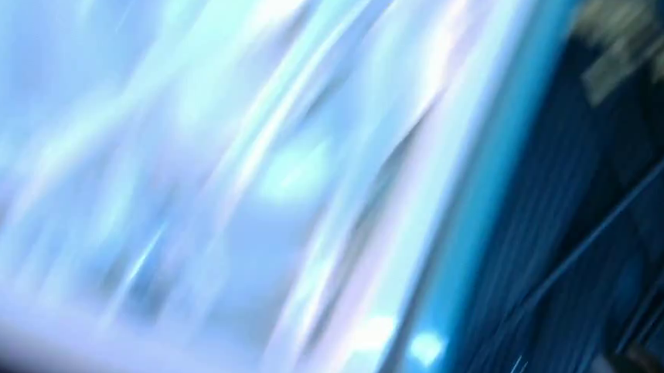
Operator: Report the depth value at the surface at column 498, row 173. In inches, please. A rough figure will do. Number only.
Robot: 11
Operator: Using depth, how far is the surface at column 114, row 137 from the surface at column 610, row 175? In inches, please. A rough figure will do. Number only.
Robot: 10
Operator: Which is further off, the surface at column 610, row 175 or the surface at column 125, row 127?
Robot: surface at column 610, row 175
